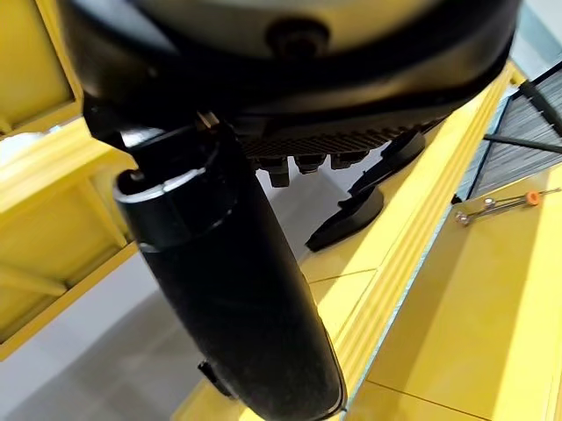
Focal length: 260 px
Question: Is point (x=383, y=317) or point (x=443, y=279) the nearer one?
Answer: point (x=383, y=317)

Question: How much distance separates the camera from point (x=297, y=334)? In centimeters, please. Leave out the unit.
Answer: 7.4

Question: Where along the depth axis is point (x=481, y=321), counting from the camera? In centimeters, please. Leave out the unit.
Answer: 61.4

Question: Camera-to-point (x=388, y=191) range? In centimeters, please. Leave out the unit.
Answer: 63.6

